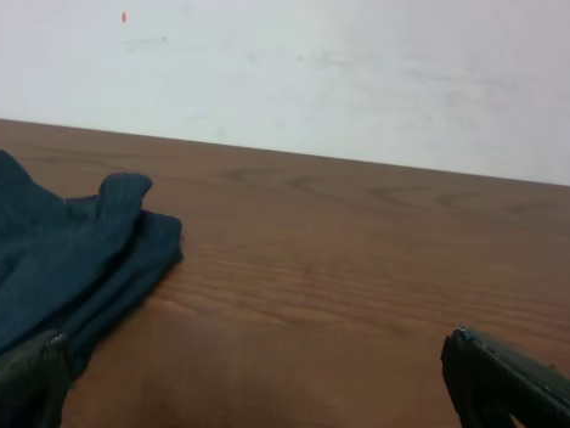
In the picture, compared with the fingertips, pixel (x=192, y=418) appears lower.
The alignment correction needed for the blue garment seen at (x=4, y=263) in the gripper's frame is 17.5 centimeters left and 7.8 centimeters down.
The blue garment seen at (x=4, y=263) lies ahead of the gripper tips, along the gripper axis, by 15.4 centimeters.
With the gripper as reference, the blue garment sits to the left.
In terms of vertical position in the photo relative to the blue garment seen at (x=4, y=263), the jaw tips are further down.
